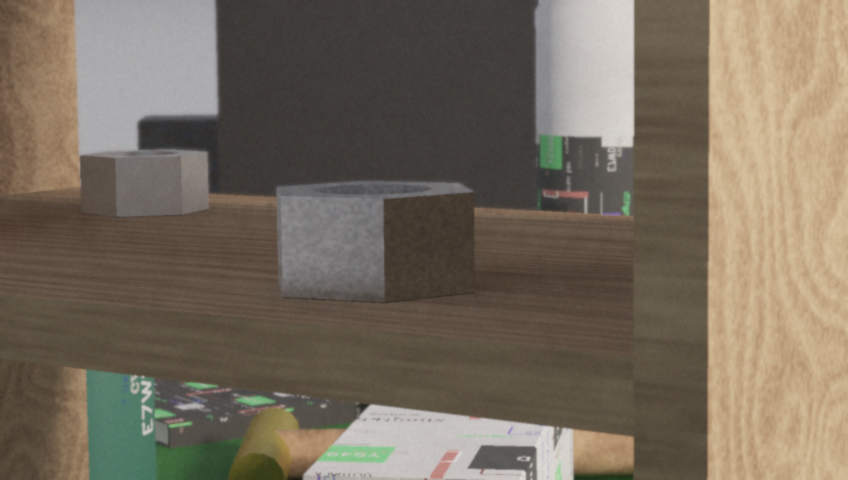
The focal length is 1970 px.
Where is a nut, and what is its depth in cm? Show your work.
Location: (144, 183)
Edges: (80, 185), (207, 181)
Size in pixels = sqrt((207 - 80)^2 + (185 - 181)^2) = 127 px
Physical size ≈ 3.6 cm
Distance from the camera = focal length * physical size / size in pixels = 1970 * 3.6 / 127 = 55.8 cm
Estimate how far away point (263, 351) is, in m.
0.364
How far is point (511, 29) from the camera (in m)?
3.347
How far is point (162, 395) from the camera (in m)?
1.138
